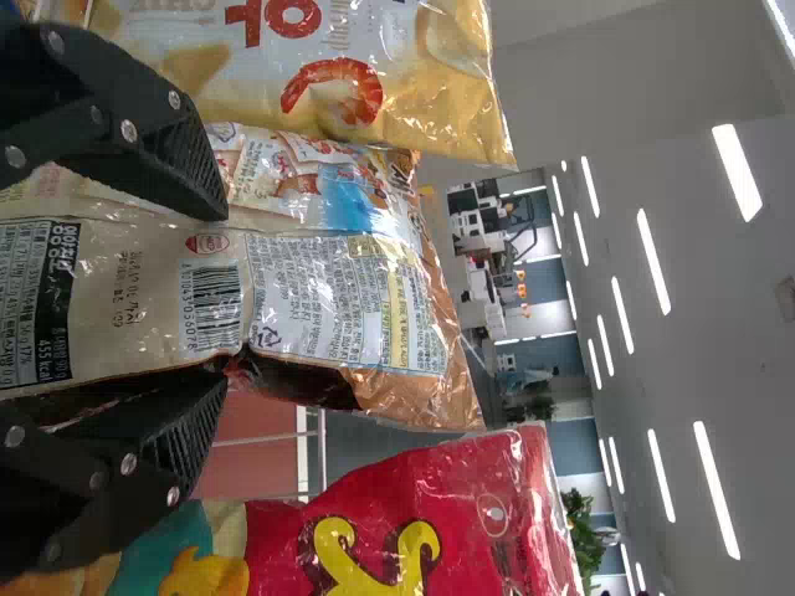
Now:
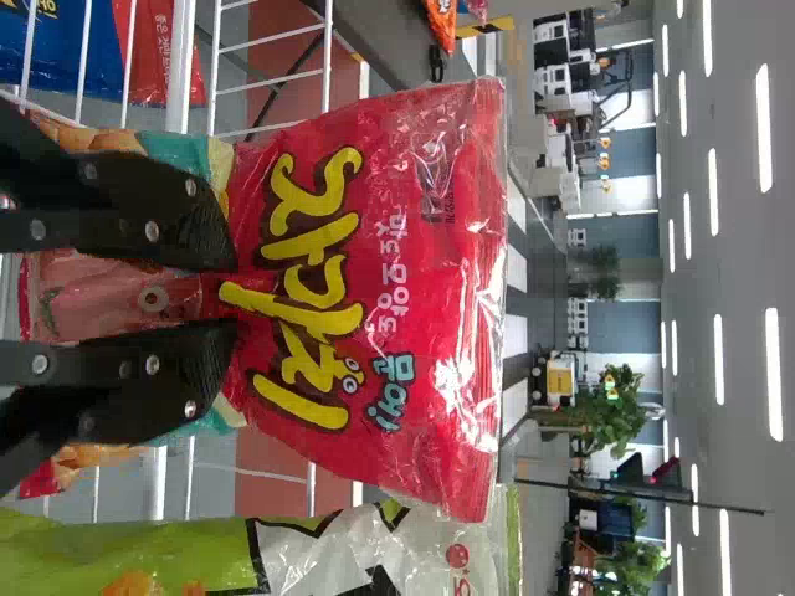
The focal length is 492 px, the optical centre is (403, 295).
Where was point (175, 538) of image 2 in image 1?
out of view
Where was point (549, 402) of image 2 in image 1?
hidden
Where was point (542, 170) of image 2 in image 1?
[467, 304]
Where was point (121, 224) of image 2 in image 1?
on the gripper
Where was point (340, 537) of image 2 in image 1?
out of view
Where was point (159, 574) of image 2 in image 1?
out of view
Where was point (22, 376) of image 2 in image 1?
on the gripper
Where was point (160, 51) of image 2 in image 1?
hidden
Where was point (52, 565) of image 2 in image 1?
out of view
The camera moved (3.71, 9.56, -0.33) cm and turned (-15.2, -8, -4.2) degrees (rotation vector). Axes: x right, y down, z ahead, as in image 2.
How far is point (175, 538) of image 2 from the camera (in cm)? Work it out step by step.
Same point in image 1: out of view, so can't triangulate
Depth by eye: about 20.1 cm
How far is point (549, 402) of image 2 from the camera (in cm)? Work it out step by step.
Same point in image 1: hidden, so can't triangulate
Depth by eye: about 679.8 cm
